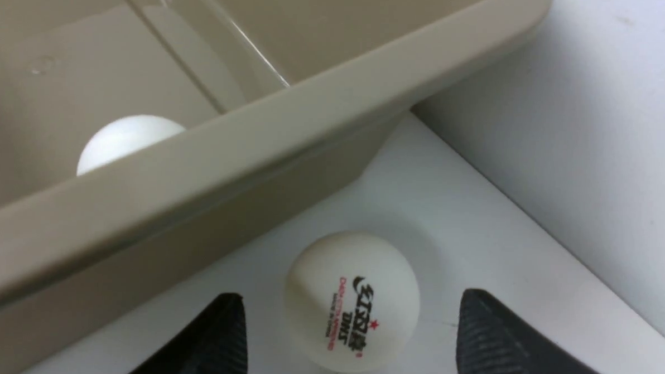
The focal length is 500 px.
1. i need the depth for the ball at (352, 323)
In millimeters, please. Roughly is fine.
129
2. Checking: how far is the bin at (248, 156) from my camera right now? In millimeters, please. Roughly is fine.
79
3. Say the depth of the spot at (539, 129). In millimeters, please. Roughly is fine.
197
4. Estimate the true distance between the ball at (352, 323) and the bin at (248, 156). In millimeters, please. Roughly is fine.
67
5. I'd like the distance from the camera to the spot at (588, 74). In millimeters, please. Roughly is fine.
171
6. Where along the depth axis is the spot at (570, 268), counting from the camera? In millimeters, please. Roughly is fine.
182
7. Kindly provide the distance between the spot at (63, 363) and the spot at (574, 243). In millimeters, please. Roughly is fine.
177
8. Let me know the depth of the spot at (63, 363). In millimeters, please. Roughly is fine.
147
